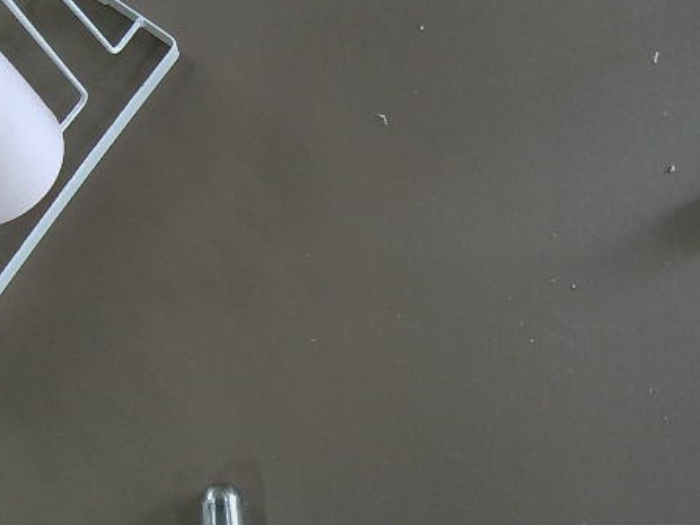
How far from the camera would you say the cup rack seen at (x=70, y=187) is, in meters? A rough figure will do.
The depth is 0.41 m.

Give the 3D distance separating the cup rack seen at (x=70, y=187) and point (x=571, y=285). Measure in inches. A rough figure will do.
About 12 in, straight-line.

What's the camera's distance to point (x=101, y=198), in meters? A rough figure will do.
That's 0.41 m.

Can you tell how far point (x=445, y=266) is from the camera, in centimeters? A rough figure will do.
That's 43 cm.

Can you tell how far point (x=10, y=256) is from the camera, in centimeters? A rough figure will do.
That's 40 cm.

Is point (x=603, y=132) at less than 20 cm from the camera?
No.

